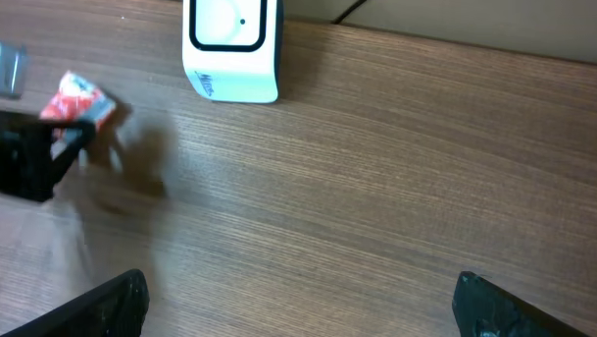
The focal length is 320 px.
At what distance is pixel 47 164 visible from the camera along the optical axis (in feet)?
0.890

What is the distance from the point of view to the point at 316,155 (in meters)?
0.330

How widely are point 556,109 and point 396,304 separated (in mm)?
255

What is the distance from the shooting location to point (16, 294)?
32.6 centimetres

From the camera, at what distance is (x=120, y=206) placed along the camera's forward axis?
33.7 cm

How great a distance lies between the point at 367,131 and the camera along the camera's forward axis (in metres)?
0.332

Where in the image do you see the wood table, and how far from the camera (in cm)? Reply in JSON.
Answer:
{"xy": [383, 190], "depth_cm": 31.7}

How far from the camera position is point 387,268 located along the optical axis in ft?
0.984

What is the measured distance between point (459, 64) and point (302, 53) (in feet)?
0.560

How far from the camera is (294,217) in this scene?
318mm

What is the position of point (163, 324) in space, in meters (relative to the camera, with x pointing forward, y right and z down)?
(0.306, -0.131, 0.151)

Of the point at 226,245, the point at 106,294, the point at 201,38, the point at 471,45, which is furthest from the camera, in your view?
the point at 471,45

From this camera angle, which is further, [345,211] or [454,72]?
[454,72]

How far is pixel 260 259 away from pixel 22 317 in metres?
0.249

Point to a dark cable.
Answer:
(352, 8)

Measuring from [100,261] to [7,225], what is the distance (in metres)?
0.118

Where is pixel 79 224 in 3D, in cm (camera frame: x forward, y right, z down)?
(33.6, -23.2, 5.9)

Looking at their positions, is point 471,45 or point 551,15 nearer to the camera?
point 551,15

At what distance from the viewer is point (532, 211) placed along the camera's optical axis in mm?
300
